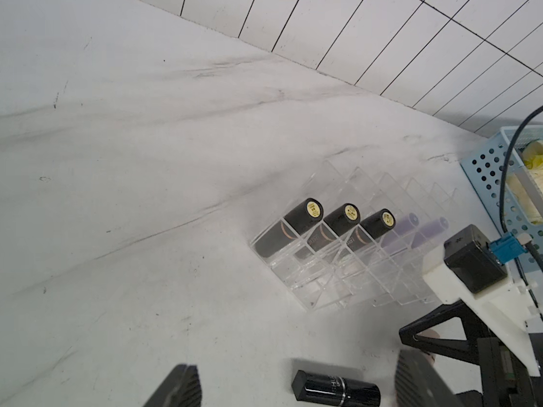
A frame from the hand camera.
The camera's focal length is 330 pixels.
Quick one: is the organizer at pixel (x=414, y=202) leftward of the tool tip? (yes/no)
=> no
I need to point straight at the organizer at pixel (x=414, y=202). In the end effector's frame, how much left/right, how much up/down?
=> right by 184 mm, then down by 130 mm
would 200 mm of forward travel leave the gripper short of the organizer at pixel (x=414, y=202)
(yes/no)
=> yes
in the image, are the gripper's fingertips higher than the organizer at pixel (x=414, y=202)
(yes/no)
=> no
